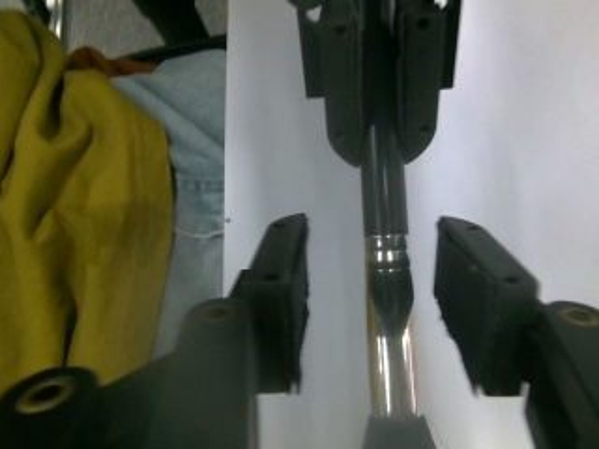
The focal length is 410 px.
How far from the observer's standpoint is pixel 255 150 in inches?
7.81

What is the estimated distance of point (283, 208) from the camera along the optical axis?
0.624ft

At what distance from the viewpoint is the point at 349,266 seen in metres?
0.177

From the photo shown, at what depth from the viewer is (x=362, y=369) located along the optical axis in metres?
0.170

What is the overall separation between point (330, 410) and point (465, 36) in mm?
175

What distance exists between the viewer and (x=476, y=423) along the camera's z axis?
0.153 m

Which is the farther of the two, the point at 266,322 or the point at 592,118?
the point at 592,118

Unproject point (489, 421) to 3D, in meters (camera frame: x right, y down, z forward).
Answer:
(0.074, 0.077, 0.152)

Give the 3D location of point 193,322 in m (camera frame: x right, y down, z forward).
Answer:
(-0.018, 0.017, 0.072)

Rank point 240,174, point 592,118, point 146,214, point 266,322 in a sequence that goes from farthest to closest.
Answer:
point 146,214
point 240,174
point 592,118
point 266,322

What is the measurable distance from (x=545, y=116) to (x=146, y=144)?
231 millimetres

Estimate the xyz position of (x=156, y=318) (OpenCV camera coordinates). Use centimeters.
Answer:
(-8.3, 5.5, 24.6)

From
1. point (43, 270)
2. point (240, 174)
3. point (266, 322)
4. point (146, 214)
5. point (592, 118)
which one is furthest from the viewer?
point (146, 214)

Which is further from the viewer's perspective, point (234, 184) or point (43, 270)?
point (43, 270)

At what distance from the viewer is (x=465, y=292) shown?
76 mm

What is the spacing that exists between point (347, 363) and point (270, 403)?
0.128ft

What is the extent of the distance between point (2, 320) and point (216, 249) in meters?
0.116

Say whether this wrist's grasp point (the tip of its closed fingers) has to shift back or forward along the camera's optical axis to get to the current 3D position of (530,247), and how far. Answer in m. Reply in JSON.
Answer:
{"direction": "forward", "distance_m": 0.045}

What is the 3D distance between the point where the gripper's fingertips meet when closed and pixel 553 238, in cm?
9.3

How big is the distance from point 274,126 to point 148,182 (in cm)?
10.4

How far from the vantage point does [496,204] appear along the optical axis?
162 millimetres

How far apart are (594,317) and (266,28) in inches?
7.66

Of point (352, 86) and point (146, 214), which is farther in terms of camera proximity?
point (146, 214)

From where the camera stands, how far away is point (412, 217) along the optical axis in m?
0.172

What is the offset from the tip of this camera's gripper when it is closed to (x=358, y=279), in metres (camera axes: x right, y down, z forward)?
(0.007, 0.018, 0.064)

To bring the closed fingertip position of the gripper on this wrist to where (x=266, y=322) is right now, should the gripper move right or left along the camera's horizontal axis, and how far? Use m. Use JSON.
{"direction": "left", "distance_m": 0.025}

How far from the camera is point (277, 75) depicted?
0.200m
